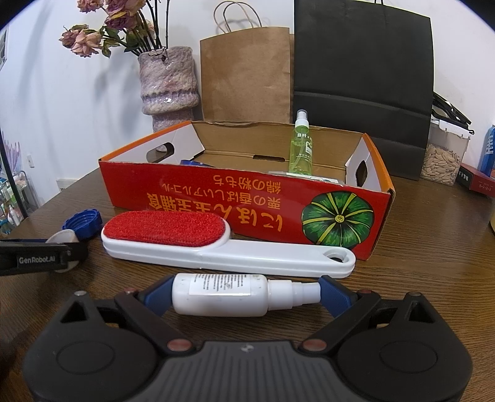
Q1. Check whether the width of the white plastic spray bottle is under 4 centimetres. Yes or no?
A1. yes

Q2. What's the spatial distance between the red cardboard box seen at x=247, y=198 and the white-handled red lint brush seen at x=191, y=242? No need to be exact. Say it as you would aloud.
A2. six centimetres

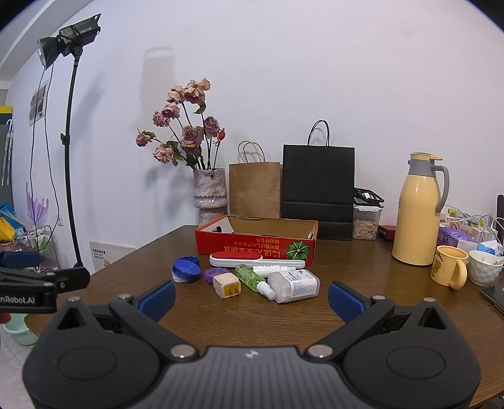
Q3. What's the spatial distance between the green spray bottle seen at x=255, y=281 and the blue-lidded white jar seen at x=186, y=273? No need to be exact. Say it as you would aloud.
A3. fifteen centimetres

